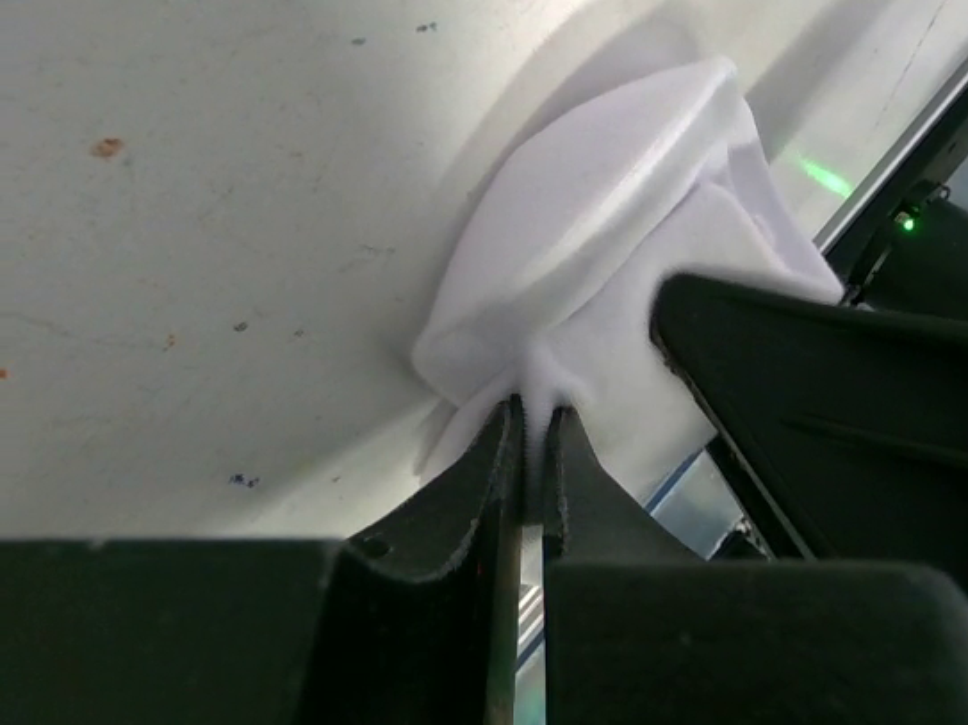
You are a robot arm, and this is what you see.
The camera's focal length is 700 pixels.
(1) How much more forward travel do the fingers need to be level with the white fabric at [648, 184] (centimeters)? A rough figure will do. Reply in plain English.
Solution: To be level with the white fabric at [648, 184], the gripper must still advance 2 cm.
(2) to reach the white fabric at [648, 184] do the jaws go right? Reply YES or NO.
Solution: YES.
